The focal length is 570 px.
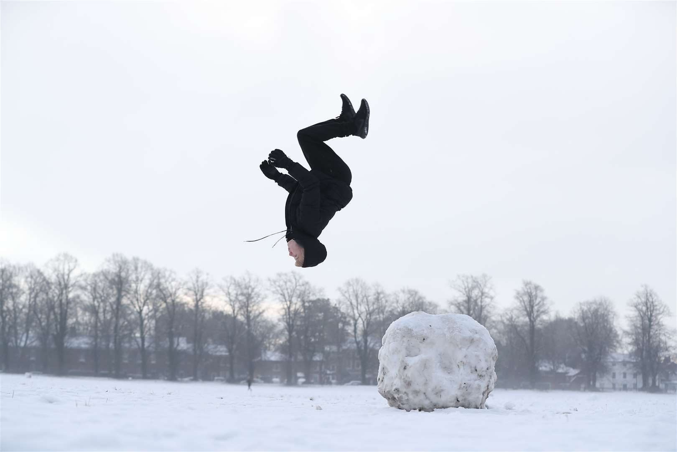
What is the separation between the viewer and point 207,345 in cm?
6369

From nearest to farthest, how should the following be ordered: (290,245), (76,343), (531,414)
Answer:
(290,245) → (531,414) → (76,343)

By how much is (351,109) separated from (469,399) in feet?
28.7

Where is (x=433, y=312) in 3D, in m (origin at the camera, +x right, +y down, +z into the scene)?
(10.05, 9.08, 59.56)

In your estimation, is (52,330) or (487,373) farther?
(52,330)

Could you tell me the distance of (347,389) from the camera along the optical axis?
138 feet

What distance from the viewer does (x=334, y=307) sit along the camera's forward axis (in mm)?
60750

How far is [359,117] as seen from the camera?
587 centimetres

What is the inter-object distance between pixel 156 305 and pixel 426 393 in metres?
52.3

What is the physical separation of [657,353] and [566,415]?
179 ft

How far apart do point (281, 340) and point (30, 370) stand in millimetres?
26428

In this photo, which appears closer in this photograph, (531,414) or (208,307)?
(531,414)

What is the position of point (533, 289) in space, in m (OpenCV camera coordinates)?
(20.01, 6.53, 57.97)

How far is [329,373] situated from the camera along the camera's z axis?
64.9 m

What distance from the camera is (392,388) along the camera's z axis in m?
12.8

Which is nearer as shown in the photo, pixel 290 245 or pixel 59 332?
pixel 290 245

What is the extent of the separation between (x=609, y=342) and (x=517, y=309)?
12.9 m

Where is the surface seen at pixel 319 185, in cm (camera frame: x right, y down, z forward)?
(-20, -41, 576)

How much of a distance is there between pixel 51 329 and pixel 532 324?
50714 millimetres

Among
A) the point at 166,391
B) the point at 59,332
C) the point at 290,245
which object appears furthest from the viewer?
the point at 59,332

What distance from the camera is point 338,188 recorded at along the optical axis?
5961 millimetres

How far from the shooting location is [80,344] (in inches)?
2667

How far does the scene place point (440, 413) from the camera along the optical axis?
11.4 m
